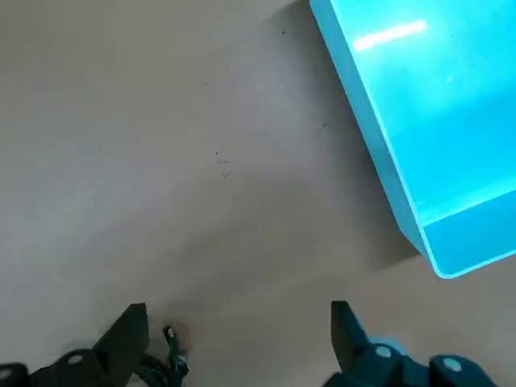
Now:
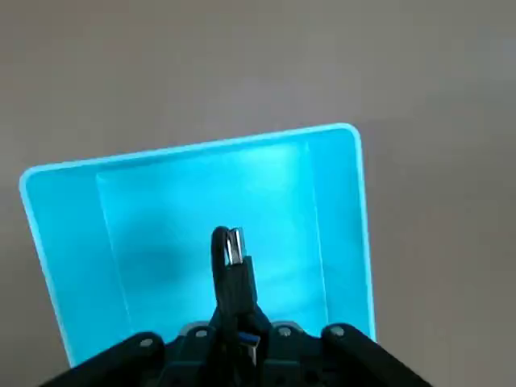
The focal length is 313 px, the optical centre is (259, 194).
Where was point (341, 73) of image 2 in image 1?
out of view
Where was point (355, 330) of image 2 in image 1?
on the gripper
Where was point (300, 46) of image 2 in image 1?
out of view
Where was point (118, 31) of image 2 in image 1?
out of view
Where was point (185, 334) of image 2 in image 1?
on the gripper
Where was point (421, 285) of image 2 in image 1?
out of view
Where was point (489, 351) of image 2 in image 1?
out of view
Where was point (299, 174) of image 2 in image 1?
out of view
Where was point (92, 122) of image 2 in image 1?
out of view
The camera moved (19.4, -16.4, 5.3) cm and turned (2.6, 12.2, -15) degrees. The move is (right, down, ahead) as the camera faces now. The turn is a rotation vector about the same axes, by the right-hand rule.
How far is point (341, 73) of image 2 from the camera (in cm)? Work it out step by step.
Same point in image 1: out of view, so can't triangulate
Estimated depth ≈ 31.2 cm
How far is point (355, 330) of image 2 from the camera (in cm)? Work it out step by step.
Same point in image 1: it moves with the camera, so can't triangulate
Estimated depth ≈ 10.3 cm
